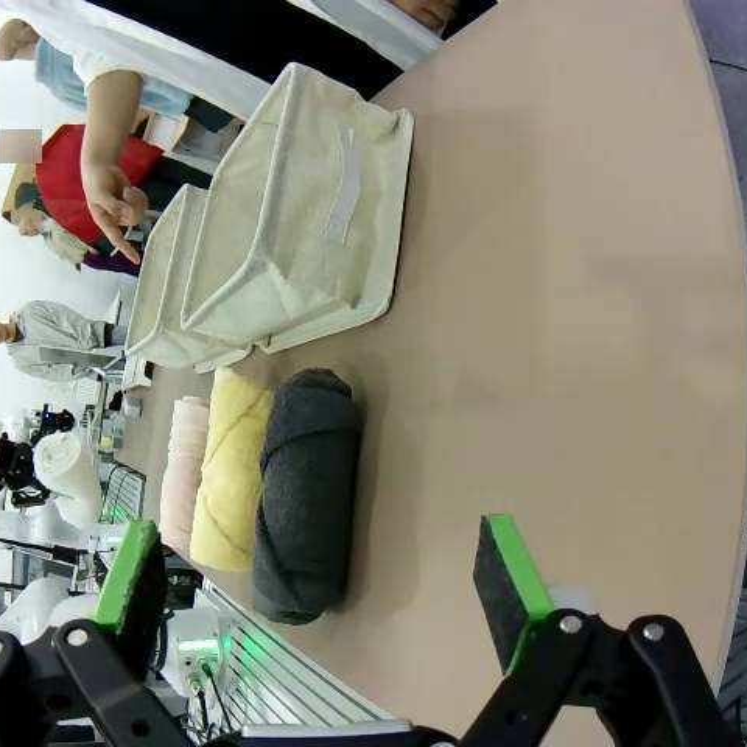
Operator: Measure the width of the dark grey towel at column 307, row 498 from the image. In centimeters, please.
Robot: 8.0 cm
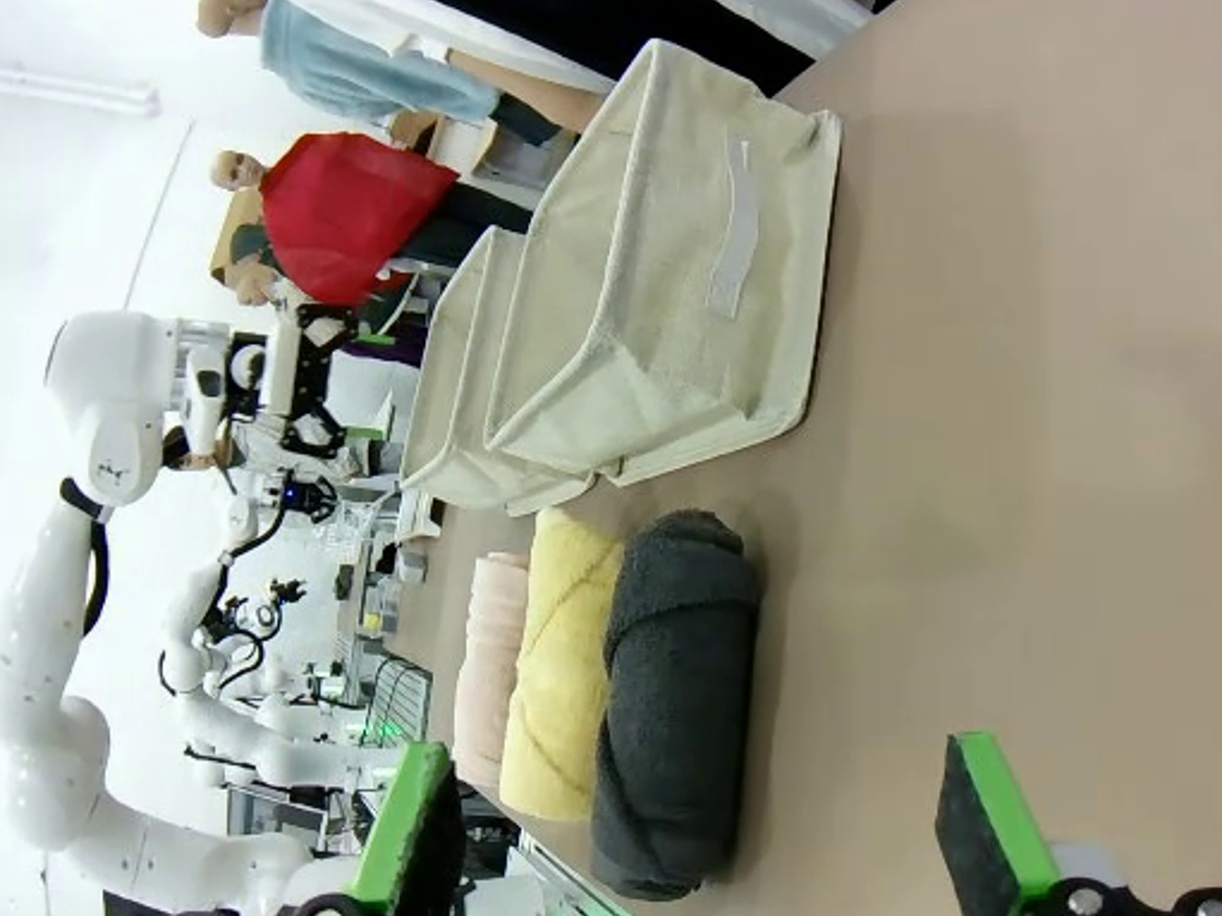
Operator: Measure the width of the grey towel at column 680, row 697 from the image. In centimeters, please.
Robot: 7.7 cm
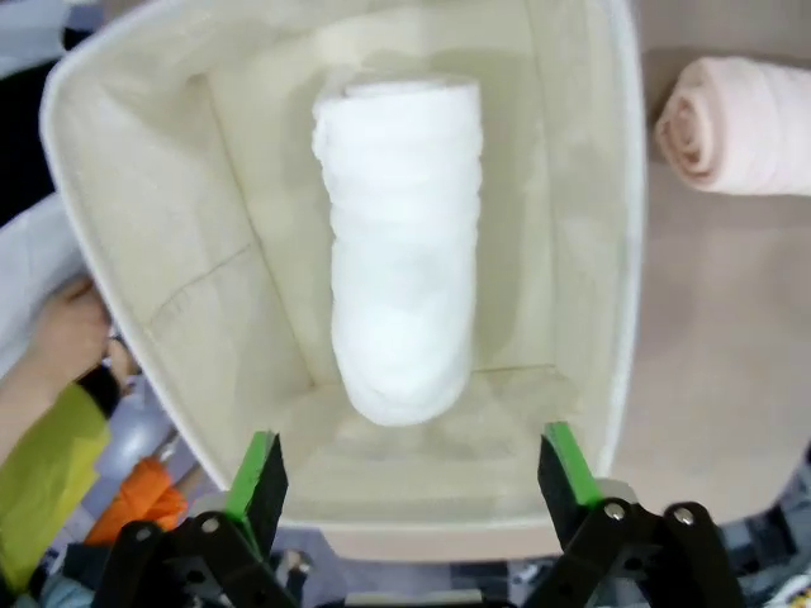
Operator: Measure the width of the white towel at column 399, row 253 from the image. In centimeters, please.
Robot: 7.5 cm
